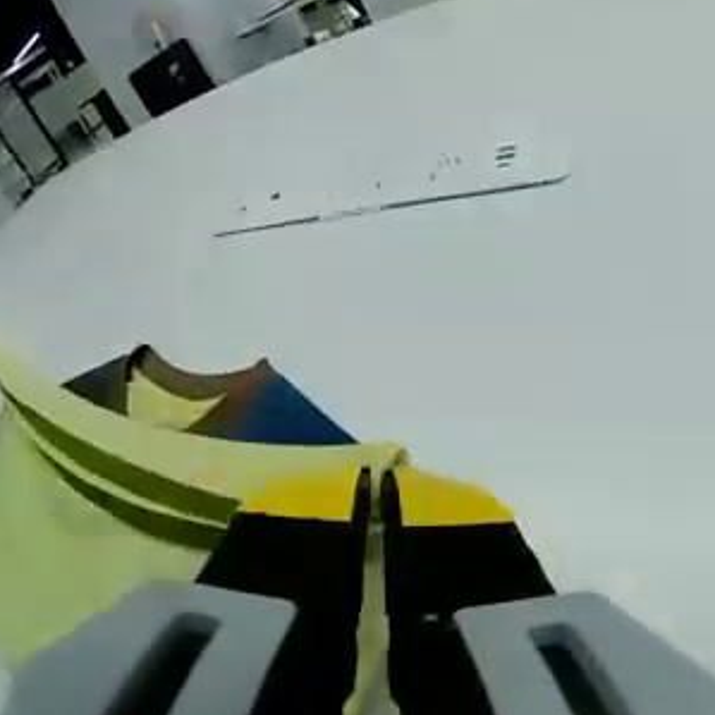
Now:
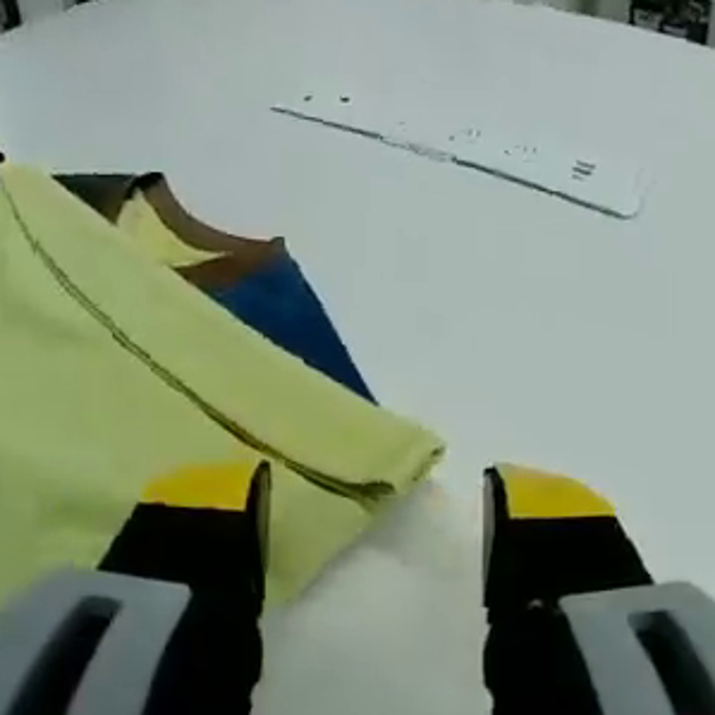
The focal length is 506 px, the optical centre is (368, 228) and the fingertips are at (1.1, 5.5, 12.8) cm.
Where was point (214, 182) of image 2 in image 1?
[193, 331]
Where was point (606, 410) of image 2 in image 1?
[614, 373]
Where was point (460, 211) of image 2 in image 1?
[409, 252]
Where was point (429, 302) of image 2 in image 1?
[414, 355]
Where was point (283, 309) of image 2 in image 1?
[292, 423]
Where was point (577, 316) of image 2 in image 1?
[552, 300]
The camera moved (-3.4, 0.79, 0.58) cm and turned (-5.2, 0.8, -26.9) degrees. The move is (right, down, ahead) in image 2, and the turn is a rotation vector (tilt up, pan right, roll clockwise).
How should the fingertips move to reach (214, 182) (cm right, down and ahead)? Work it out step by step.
Match in image 1: (193, 331)
Lens distortion: too large to triangulate
Depth by eye ~ 30.4 cm
Right of the camera ~ -9.7 cm
Down from the camera ~ -2.8 cm
Offset = (right, down, depth) - fingertips = (-9.7, -2.8, 30.4) - (1.1, 5.5, 12.8) = (-10.8, -8.3, 17.6) cm
Between the fingers? no
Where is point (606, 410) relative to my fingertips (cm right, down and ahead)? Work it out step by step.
Match in image 1: (614, 373)
Lens distortion: too large to triangulate
Depth by eye ~ 16.1 cm
Right of the camera ~ 8.6 cm
Down from the camera ~ 6.6 cm
Offset = (right, down, depth) - fingertips = (8.6, 6.6, 16.1) - (1.1, 5.5, 12.8) = (7.5, 1.1, 3.3) cm
Between the fingers? no
